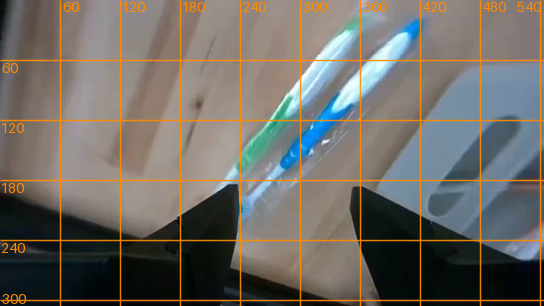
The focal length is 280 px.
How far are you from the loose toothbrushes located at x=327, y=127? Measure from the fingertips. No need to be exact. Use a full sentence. The separation between the fingertips and the loose toothbrushes located at x=327, y=127 measures 8 centimeters.
